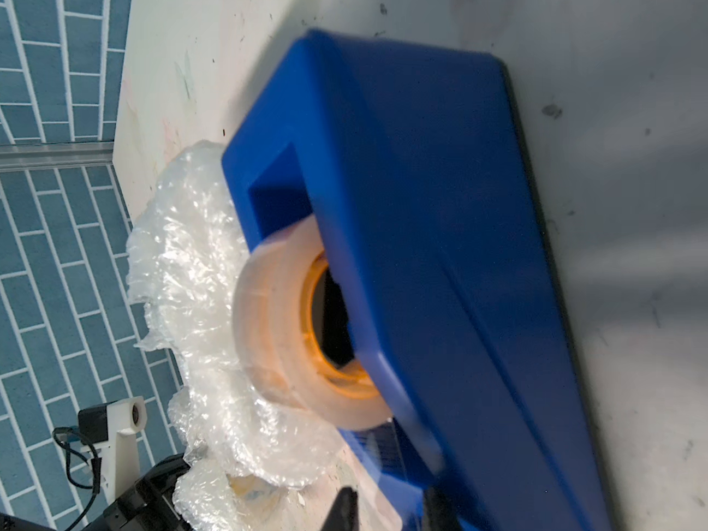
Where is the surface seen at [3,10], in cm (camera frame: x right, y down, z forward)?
(-35.8, -24.3, 41.7)

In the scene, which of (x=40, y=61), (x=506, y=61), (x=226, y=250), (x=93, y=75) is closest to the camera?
(x=506, y=61)

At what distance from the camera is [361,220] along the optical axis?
0.075 meters

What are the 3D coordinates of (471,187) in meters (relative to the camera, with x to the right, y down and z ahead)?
(0.029, -0.018, 0.091)

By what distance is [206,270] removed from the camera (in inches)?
5.86

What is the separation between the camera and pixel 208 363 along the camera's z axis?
16.7 centimetres

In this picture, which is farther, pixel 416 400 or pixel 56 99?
pixel 56 99

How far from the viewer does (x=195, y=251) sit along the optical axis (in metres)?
0.148

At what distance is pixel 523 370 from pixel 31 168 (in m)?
0.878

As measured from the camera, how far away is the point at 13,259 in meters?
0.670

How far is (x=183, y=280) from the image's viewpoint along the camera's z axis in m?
0.154

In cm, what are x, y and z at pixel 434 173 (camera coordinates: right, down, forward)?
(1.9, -2.0, 8.5)

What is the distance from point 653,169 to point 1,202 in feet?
2.923

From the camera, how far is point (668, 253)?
0.086 metres

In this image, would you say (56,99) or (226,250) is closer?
(226,250)

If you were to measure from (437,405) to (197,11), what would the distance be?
1.001 ft

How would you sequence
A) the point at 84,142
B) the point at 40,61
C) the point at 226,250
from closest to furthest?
the point at 226,250, the point at 40,61, the point at 84,142

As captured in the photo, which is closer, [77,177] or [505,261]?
[505,261]

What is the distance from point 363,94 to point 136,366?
832mm

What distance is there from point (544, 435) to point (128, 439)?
1.244ft

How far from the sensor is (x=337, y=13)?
0.163 m

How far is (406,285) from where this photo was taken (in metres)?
0.078

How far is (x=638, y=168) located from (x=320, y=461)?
0.164 m
